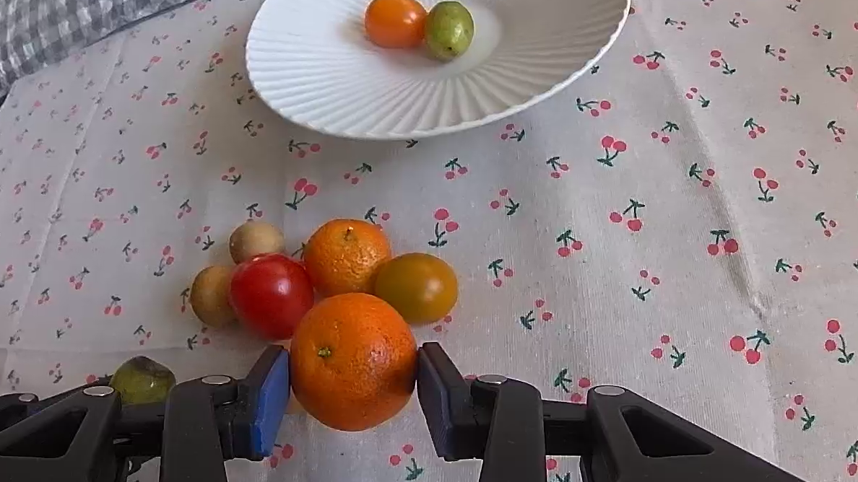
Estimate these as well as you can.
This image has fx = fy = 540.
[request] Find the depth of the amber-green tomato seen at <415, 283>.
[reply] The camera is separated from the amber-green tomato seen at <415, 283> by 20.7 cm.
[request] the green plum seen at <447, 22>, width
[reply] The span of the green plum seen at <447, 22> from edge to edge is 2.7 cm.
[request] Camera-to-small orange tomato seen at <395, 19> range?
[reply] The small orange tomato seen at <395, 19> appears at a camera distance of 29.2 cm.
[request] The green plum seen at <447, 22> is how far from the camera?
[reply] Looking through the camera, the green plum seen at <447, 22> is about 27.4 cm away.
